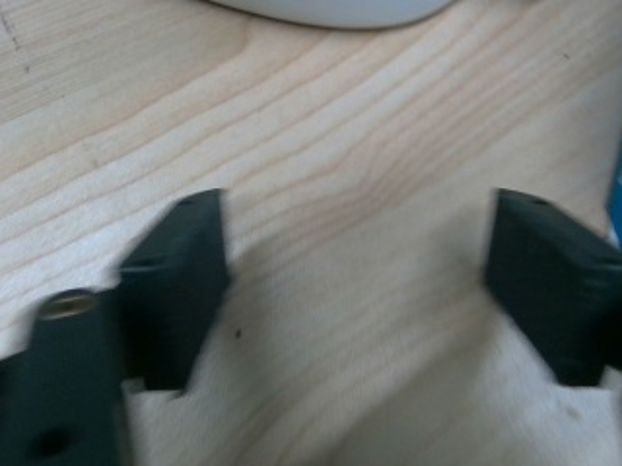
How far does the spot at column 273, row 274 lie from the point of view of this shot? 0.106 m
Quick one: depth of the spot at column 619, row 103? 0.126 m
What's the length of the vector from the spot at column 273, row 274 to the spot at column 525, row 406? 0.066 m
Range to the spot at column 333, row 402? 0.094 m
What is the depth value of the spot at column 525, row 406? 0.092 m
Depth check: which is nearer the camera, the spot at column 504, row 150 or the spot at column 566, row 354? the spot at column 566, row 354
